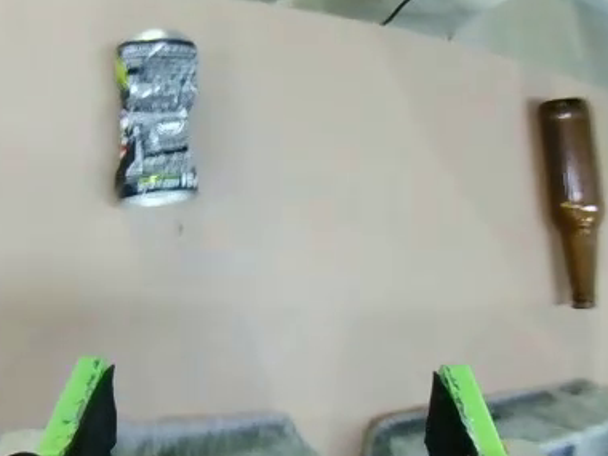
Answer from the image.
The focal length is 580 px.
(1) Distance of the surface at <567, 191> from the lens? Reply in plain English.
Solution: The distance from the camera to the surface at <567, 191> is 19.6 inches.
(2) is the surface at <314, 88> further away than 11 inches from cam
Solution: yep
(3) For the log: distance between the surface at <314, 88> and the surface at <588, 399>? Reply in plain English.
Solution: The distance separating the surface at <314, 88> and the surface at <588, 399> is roughly 14.7 inches.
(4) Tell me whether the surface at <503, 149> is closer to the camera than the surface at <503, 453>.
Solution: nope
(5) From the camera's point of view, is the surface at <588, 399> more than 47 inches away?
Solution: nope
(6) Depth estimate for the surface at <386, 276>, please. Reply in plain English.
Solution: As far as I can tell, the surface at <386, 276> is 17.7 inches from the camera.
